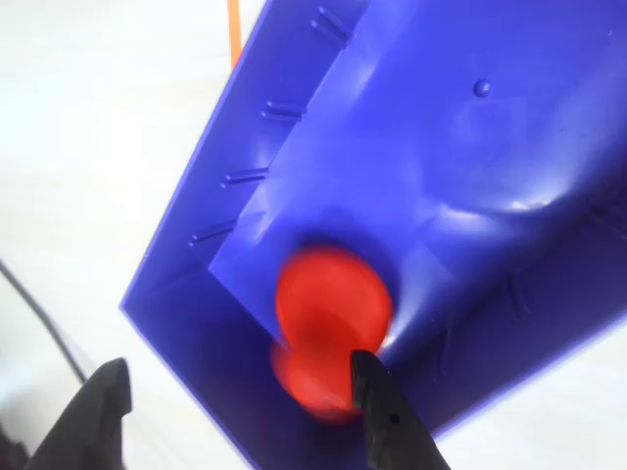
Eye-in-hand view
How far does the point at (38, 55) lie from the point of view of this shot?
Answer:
~32.9cm
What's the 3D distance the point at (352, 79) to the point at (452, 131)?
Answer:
~5.5cm
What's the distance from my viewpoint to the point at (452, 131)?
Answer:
~15.2cm
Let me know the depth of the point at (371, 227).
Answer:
~17.4cm
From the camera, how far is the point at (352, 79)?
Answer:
~16.9cm
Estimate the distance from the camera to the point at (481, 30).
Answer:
~14.2cm
